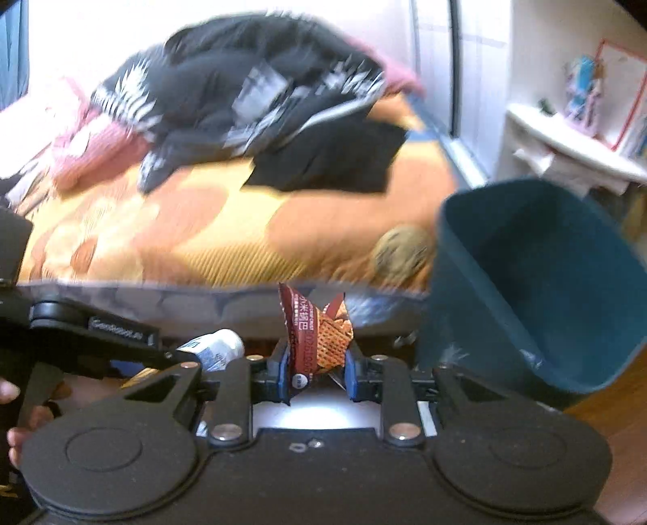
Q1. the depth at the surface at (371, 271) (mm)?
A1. 375 mm

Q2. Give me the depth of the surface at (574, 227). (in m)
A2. 0.268 m

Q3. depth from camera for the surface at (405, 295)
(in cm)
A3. 39.4 cm

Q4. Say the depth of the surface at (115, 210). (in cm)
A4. 49.6 cm

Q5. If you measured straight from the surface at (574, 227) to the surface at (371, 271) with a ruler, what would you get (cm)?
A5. 27.6 cm

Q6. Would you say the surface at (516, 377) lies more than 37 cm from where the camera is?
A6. No

